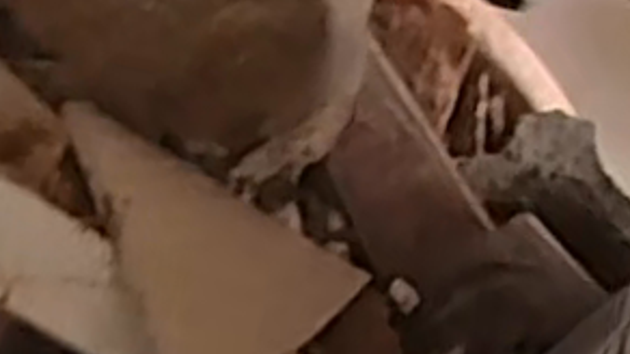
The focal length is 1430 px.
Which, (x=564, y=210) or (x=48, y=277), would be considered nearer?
(x=48, y=277)

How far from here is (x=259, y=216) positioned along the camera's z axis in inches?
19.19

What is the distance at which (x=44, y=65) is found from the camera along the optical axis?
0.473 m

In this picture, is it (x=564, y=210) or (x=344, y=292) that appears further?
(x=564, y=210)

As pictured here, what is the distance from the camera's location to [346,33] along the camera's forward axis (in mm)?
464

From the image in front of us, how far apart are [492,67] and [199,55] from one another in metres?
0.166

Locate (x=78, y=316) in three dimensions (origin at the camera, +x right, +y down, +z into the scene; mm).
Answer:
(-71, 42, 427)

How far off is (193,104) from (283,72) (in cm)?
3.2

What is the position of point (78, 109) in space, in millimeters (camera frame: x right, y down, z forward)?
(-78, -23, 471)

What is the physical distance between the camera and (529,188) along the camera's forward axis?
58.0 cm

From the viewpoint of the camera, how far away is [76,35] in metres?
0.456

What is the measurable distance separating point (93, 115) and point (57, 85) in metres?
0.016

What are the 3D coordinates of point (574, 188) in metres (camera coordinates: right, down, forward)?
(0.105, 0.005, 0.581)

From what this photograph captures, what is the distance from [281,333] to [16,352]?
0.279 ft

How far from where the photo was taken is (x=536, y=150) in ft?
1.887

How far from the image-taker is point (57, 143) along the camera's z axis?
1.519 feet

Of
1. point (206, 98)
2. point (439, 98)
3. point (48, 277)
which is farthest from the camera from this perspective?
point (439, 98)

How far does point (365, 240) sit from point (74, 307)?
0.129m

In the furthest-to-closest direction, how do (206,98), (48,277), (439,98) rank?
(439,98) → (206,98) → (48,277)

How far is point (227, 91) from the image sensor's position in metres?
0.468

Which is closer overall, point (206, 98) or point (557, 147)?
point (206, 98)

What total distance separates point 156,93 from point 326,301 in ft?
0.296

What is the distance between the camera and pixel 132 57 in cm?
45.9
